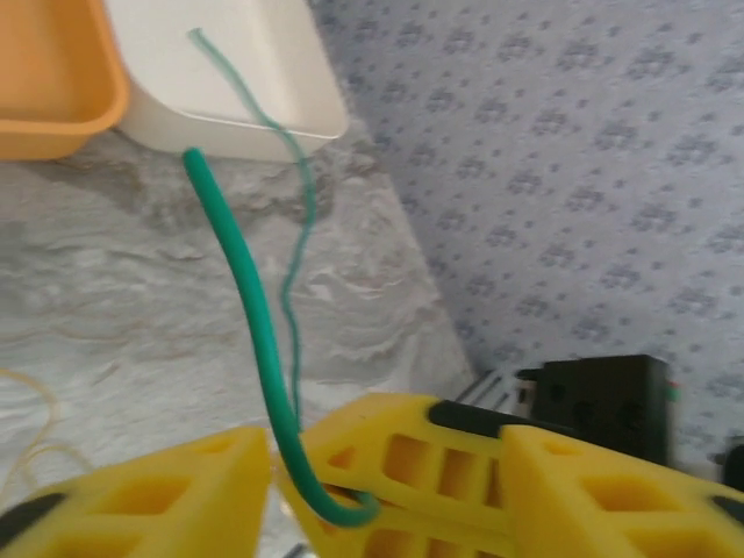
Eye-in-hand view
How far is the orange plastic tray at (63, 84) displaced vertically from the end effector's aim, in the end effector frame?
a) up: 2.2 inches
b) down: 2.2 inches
a
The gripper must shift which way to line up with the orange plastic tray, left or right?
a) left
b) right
a
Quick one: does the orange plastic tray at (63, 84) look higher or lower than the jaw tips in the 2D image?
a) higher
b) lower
a
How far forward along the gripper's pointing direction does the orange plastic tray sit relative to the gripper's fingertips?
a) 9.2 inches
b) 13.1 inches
b
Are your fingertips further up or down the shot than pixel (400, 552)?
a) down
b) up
b
